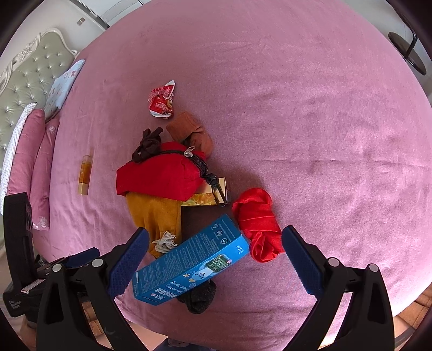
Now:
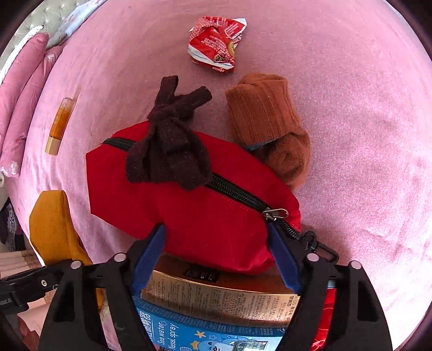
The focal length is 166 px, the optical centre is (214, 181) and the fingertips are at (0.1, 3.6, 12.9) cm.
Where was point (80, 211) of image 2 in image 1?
[114, 217]
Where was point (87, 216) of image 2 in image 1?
[119, 217]
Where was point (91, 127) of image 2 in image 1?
[111, 166]
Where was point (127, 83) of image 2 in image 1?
[126, 137]
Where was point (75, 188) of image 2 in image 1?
[108, 205]
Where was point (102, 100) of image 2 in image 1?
[113, 151]
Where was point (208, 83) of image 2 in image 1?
[161, 125]
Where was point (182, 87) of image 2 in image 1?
[152, 132]
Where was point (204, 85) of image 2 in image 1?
[159, 126]
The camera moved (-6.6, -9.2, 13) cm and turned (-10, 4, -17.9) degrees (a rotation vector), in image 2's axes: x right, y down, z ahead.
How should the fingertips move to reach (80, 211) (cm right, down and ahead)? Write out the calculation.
In image 1: (114, 217)
Lens distortion: too large to triangulate
Estimated depth ≈ 17.0 cm
Right of the camera ≈ -18.4 cm
Down from the camera ≈ 4.1 cm
Offset = (right, down, depth) − fingertips = (-18.4, 4.1, 17.0) − (0.1, 3.6, 12.9) = (-18.5, 0.5, 4.1) cm
Would the fingertips close on that exact spot? no
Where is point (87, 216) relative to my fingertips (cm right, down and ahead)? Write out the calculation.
In image 1: (119, 217)
Lens distortion: too large to triangulate
Estimated depth ≈ 16.6 cm
Right of the camera ≈ -16.6 cm
Down from the camera ≈ 4.6 cm
Offset = (right, down, depth) − fingertips = (-16.6, 4.6, 16.6) − (0.1, 3.6, 12.9) = (-16.7, 1.0, 3.7) cm
Would the fingertips close on that exact spot? no
